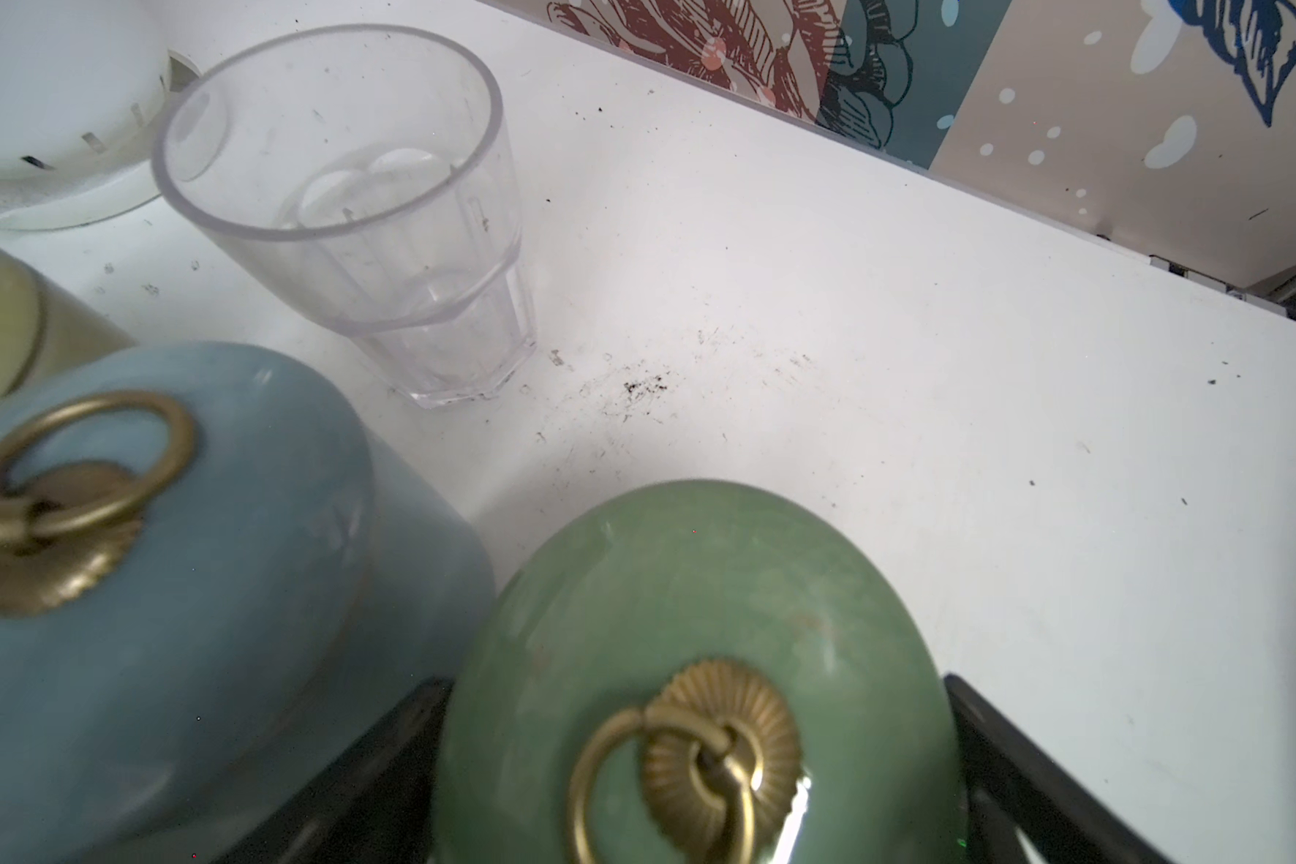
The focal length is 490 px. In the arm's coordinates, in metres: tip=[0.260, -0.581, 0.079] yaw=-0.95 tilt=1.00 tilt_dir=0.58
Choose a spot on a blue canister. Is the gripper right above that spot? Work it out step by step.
Blue canister: at (190, 557)
Where the gripper would land: (693, 694)
Gap right in the picture ≈ -0.077 m
Gap up in the picture ≈ 0.016 m
Picture right, in the arm's axes = (cos(yaw), sin(yaw)) = (cos(-0.95), sin(-0.95)) = (0.582, -0.813)
Picture up, in the arm's axes = (-sin(yaw), cos(yaw)) = (0.813, 0.582)
Move = gap right × picture right + gap up × picture up = -0.077 × (0.582, -0.813) + 0.016 × (0.813, 0.582) = (-0.032, 0.072) m
Goal = tip + move = (0.260, -0.581) + (-0.032, 0.072) = (0.228, -0.509) m
Distance to move = √((-0.032)² + 0.072²) = 0.079 m
Lined up (within 0.02 m)? 0.079 ≥ 0.02, so no
